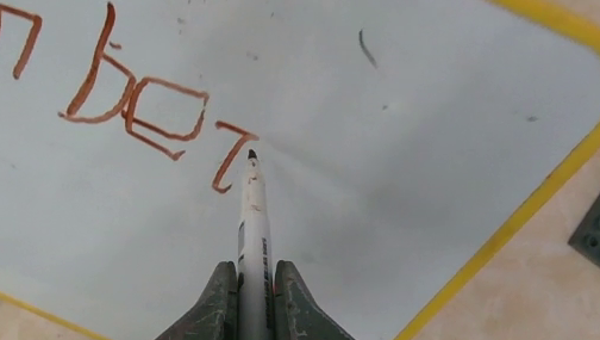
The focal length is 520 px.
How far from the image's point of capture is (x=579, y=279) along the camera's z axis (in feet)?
1.237

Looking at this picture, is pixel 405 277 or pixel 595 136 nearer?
pixel 595 136

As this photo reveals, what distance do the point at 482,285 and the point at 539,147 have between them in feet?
0.720

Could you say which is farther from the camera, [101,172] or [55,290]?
[55,290]

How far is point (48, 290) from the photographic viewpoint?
29.6 cm

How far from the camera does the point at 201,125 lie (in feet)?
0.657

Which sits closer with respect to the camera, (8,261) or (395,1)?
(395,1)

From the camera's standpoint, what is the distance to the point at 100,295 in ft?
0.942

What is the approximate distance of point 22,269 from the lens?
288mm

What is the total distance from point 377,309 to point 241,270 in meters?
0.129

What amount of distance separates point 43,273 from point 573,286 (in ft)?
1.177

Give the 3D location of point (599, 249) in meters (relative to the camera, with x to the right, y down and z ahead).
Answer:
(0.213, 0.057, 0.372)

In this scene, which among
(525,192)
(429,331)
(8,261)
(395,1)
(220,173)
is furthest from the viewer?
(429,331)

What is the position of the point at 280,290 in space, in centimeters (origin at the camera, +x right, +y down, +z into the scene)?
(-0.5, 2.7, 11.4)

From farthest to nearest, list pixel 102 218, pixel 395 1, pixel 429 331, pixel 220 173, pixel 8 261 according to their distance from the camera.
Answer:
pixel 429 331
pixel 8 261
pixel 102 218
pixel 220 173
pixel 395 1

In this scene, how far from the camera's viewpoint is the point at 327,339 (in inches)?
3.44

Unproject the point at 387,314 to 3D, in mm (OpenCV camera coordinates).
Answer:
(41, 68, 242)

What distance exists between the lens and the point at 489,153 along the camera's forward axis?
18.2cm

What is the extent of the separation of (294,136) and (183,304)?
132 millimetres

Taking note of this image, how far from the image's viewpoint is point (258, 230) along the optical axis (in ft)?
0.484

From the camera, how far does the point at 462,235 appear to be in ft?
0.673

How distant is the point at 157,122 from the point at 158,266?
89 mm

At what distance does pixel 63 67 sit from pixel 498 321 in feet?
1.066
